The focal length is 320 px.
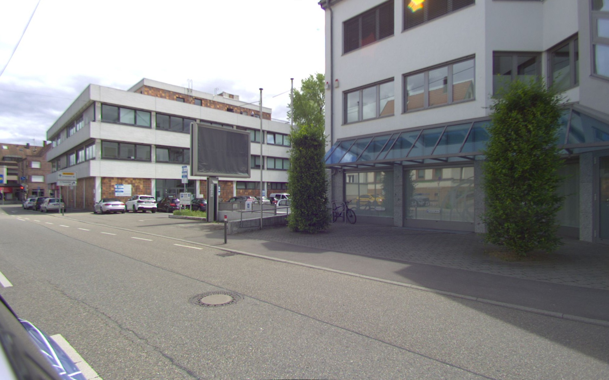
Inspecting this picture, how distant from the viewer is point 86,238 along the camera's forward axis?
12.0 metres

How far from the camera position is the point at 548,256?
277 inches

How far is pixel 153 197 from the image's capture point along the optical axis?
2965 cm

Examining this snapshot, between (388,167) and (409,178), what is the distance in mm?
974

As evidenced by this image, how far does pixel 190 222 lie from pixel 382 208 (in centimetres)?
1111

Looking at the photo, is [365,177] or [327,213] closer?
[327,213]

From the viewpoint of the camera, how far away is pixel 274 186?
1854 inches

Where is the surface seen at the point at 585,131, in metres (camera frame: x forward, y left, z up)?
(8.59, -7.75, 1.52)

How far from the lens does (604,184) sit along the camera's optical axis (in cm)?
818

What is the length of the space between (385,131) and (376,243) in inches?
224

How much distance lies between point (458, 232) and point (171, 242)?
9862 millimetres

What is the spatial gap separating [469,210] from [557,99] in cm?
510

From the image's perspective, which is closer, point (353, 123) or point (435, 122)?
point (435, 122)

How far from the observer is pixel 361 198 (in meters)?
14.4

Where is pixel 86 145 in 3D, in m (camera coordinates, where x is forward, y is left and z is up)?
(34.69, 23.40, 4.61)

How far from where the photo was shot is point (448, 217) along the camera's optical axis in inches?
459

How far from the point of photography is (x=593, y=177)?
8.45 metres

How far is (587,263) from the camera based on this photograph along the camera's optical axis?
20.7 feet

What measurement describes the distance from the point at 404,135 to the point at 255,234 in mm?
6975

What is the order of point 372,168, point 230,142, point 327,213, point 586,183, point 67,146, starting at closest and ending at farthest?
point 586,183 < point 327,213 < point 372,168 < point 230,142 < point 67,146

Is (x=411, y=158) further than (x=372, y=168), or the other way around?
(x=372, y=168)

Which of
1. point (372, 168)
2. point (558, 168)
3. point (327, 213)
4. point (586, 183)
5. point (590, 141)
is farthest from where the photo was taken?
point (372, 168)

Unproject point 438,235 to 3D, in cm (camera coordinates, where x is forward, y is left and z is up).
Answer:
(1014, -445, -146)
